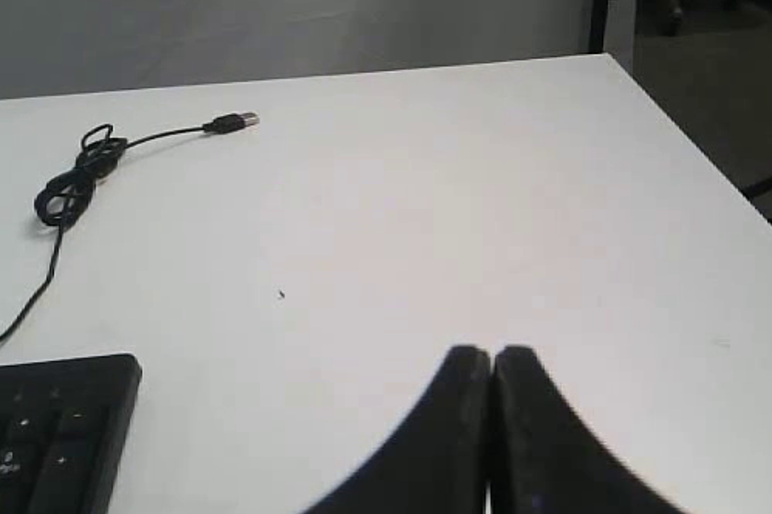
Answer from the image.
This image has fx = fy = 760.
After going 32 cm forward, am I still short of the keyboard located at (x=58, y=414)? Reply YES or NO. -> NO.
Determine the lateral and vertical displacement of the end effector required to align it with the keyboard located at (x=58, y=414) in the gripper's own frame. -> 16 cm to the left, then 9 cm down.
